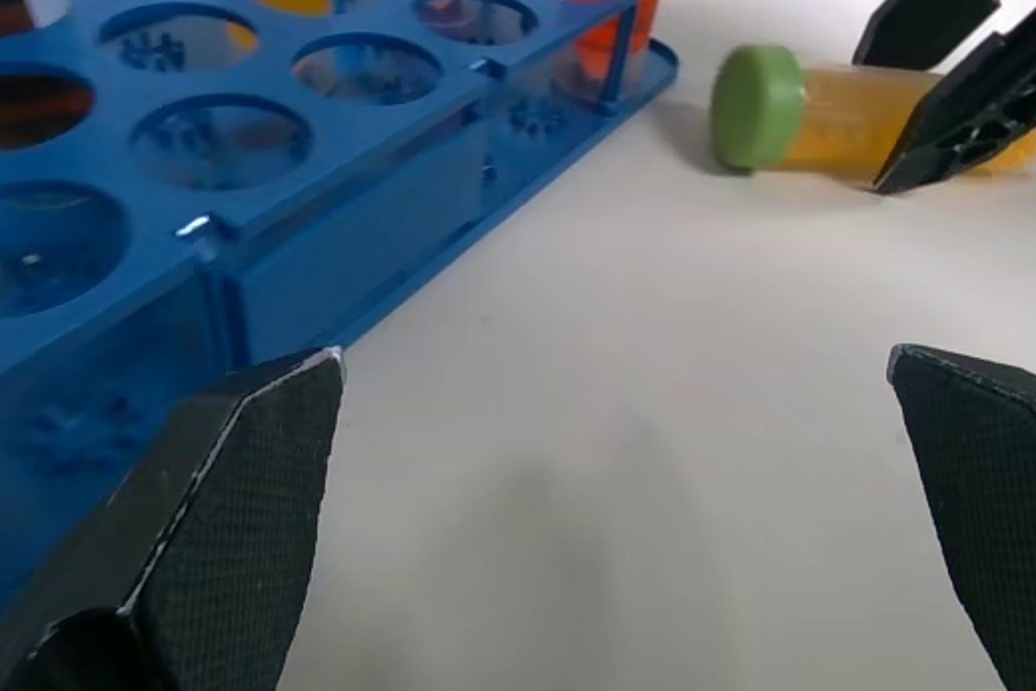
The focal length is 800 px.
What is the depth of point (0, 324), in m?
0.10
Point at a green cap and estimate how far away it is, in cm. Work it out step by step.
Pixel: (759, 90)
Edges: (758, 46), (758, 168)
Apparent span = 168 − 46 = 122 px
Real span ≈ 3.3 cm
Distance from the camera = focal length × real span / apparent span = 800 × 3.3 / 122 = 21.6 cm
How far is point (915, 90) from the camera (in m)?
0.22
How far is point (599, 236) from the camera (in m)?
0.20
